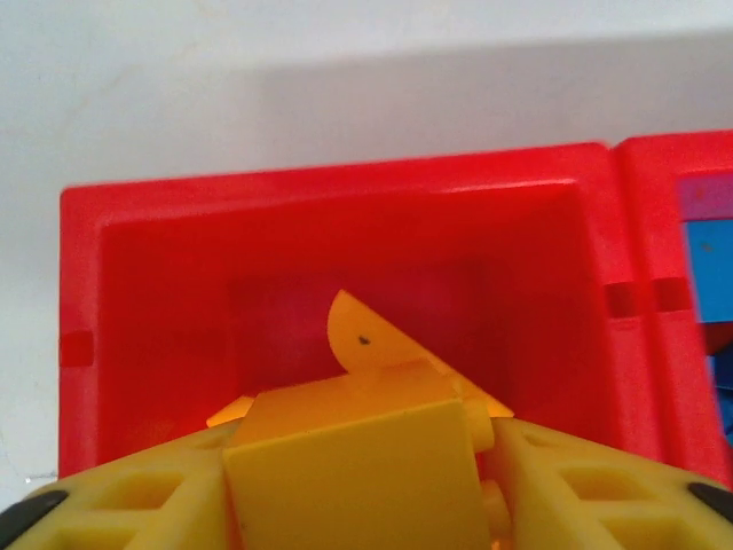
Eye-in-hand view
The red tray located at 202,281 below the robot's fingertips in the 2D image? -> No.
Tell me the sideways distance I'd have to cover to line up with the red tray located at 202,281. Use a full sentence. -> I need to move sideways to line up with the red tray located at 202,281, and the move is 55 mm left.
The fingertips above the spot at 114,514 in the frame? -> Yes.
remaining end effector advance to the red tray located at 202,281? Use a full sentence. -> The remaining forward travel before the fingers are even with the red tray located at 202,281 is 60 mm.
